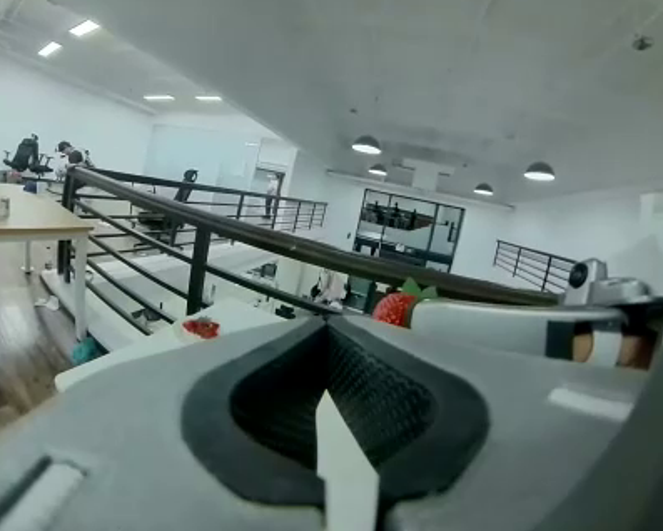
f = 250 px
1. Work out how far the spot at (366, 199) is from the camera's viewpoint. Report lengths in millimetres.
Around 8386 millimetres.
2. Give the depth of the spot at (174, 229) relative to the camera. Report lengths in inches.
Around 106.8 inches.
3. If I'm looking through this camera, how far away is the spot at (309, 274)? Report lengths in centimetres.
Around 928.4 centimetres.
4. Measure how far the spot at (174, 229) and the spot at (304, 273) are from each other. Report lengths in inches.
Around 262.0 inches.
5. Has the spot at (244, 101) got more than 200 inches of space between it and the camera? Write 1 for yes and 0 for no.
0
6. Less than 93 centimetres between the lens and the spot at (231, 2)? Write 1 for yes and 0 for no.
0
